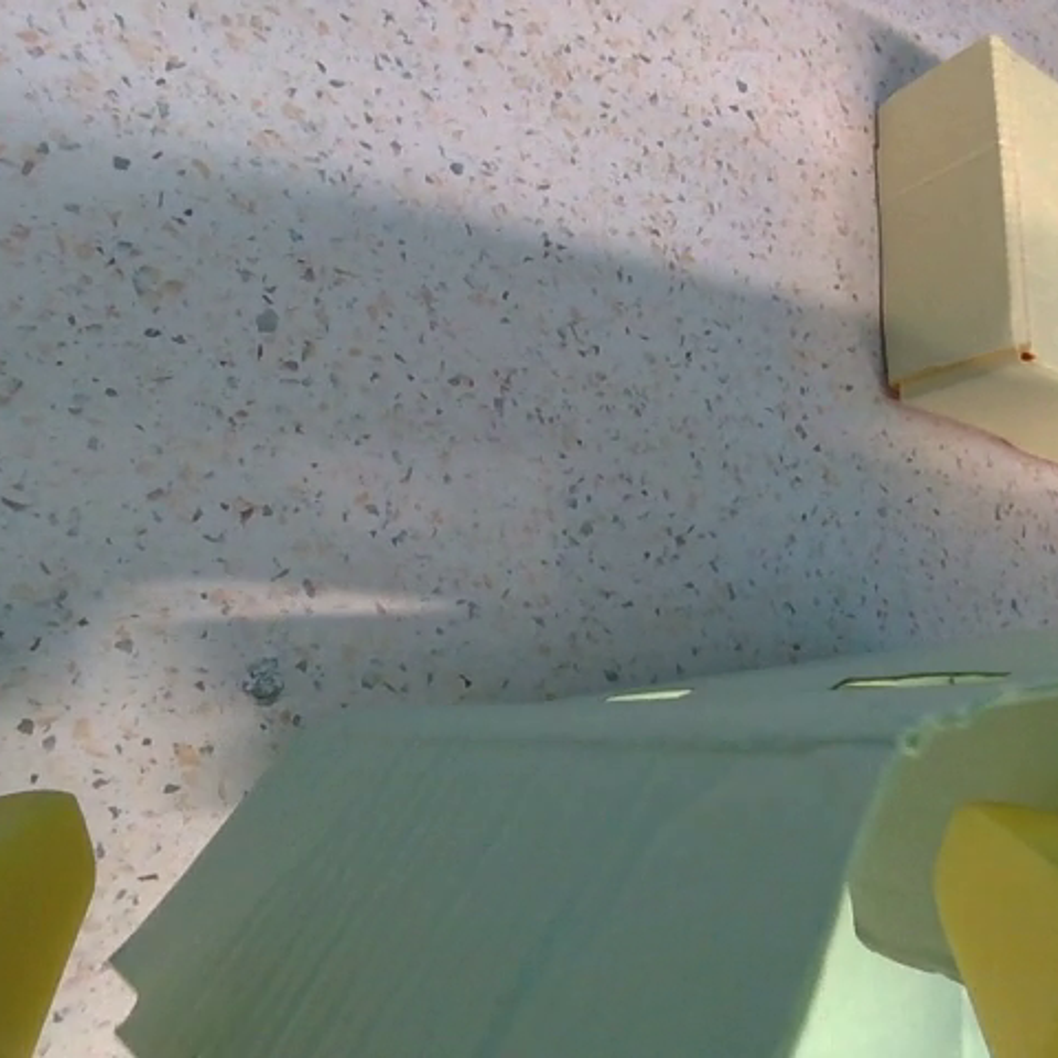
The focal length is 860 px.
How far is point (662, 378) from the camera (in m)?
0.224
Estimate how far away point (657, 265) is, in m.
0.229
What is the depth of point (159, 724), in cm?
15.3
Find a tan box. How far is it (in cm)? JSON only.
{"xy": [1041, 241], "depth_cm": 24.8}
